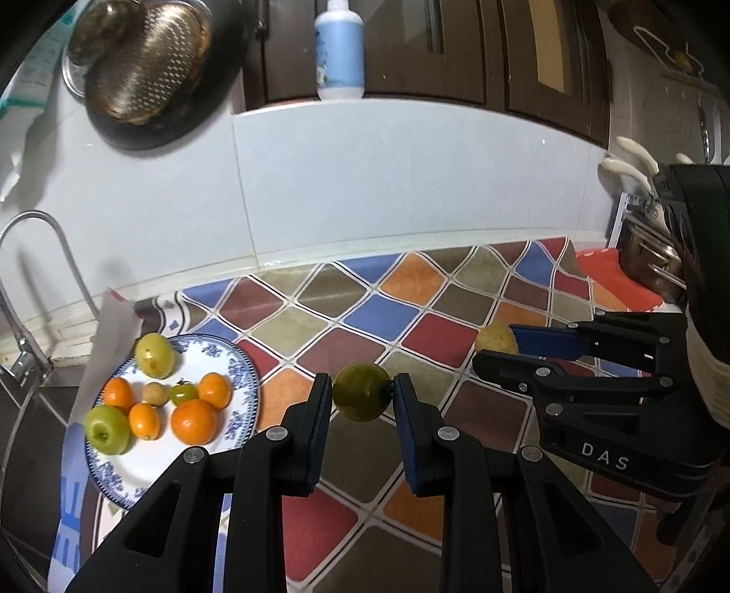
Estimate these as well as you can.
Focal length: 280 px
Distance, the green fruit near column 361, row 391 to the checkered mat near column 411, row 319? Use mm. Roughly 211 millimetres
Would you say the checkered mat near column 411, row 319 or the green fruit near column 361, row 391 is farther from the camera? The checkered mat
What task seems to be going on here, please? Sorting or moving fruit
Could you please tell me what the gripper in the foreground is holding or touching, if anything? A round, dark green fruit
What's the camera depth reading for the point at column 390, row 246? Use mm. Roughly 368 millimetres
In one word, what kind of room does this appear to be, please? Kitchen
